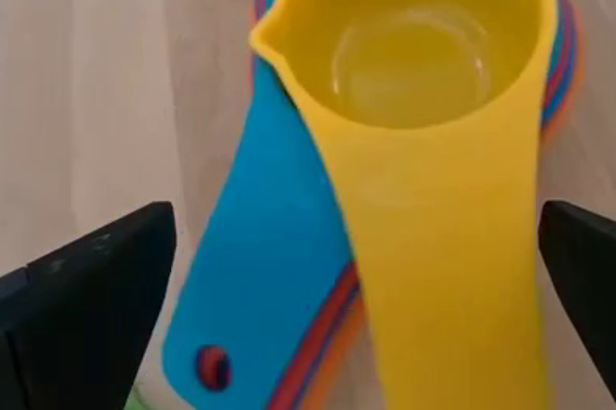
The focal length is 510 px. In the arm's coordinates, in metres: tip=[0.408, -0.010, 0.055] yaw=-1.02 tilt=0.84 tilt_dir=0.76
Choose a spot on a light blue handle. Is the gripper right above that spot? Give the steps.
Light blue handle: pixel (255, 248)
Where the gripper would land: (360, 233)
Error right in the image: about -0.024 m
Error up in the image: about -0.001 m
Image right, in the arm's axes = (cos(yaw), sin(yaw)) = (cos(-1.02), sin(-1.02)) = (0.523, -0.852)
Image up, in the arm's axes = (-sin(yaw), cos(yaw)) = (0.852, 0.523)
Move = error right * image right + error up * image up = -0.024 * (0.523, -0.852) + (-0.001) * (0.852, 0.523) = (-0.013, 0.020) m
New position = tip + move = (0.408, -0.010) + (-0.013, 0.020) = (0.395, 0.010) m
Length of the move = sqrt((-0.013)^2 + 0.020^2) = 0.024 m
Lined up (within 0.02 m)? 0.024 >= 0.02, so no
